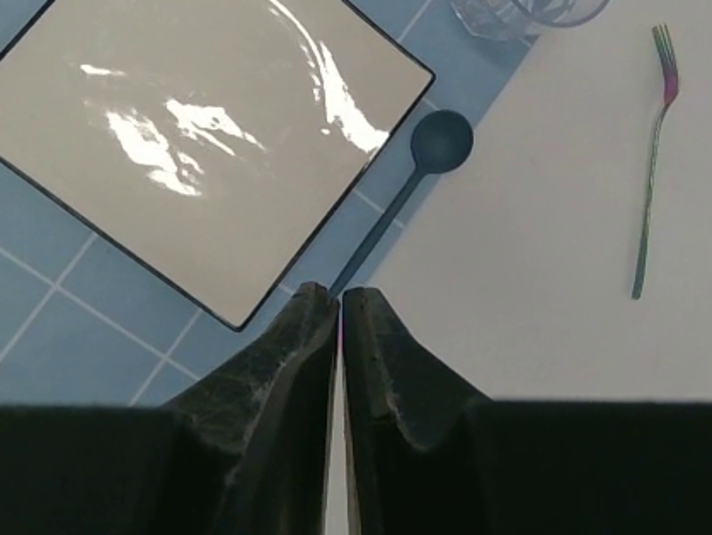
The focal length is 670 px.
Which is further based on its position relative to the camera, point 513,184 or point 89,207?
point 513,184

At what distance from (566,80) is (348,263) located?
21.5 centimetres

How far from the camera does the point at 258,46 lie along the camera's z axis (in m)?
0.42

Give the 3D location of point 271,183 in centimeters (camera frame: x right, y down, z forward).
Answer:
(-5.4, -5.5, 43.0)

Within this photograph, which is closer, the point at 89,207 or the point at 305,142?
the point at 89,207

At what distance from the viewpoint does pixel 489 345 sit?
503mm

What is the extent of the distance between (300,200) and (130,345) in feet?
0.47

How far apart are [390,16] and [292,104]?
9.8 cm

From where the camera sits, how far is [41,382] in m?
0.42

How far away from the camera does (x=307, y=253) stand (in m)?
0.45

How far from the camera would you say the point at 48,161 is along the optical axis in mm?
391

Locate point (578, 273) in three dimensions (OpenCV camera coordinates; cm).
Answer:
(17.0, 0.4, 51.6)

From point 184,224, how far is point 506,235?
0.761ft

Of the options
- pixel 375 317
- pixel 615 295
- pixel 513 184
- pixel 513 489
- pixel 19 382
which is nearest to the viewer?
pixel 513 489

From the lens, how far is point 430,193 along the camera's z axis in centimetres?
47.4

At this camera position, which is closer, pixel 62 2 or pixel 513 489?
pixel 513 489

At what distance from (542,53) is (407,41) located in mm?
106

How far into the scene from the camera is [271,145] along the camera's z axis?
42.8cm

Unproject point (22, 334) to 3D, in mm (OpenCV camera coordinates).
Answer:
(-206, 41, 415)

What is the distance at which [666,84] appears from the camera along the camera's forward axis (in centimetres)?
51.4

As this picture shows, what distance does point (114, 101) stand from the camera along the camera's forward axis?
39.9cm

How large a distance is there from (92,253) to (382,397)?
0.38 metres

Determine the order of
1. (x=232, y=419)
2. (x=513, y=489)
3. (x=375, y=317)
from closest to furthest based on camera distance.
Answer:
(x=513, y=489), (x=232, y=419), (x=375, y=317)
